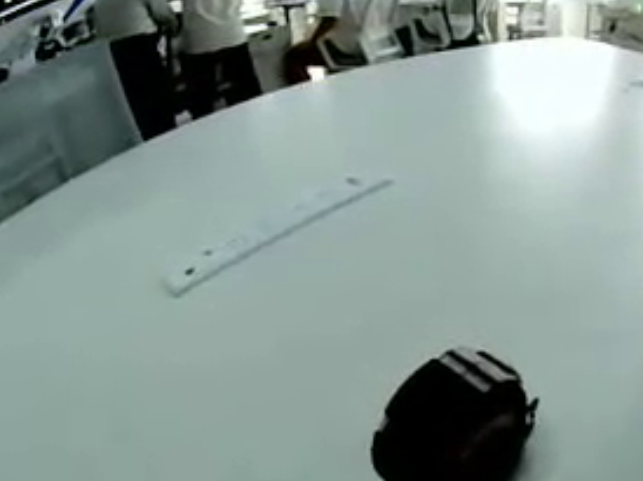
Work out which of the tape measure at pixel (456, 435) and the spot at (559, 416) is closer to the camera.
The tape measure at pixel (456, 435) is closer.
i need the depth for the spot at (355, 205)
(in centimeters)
Maybe 56.7 cm.
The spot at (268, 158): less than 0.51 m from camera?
No
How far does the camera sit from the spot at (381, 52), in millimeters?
Close to 3839 mm.
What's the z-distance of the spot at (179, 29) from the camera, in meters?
Estimated at 3.051 m.
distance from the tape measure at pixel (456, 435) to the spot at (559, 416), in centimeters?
It comes to 11.5 cm.
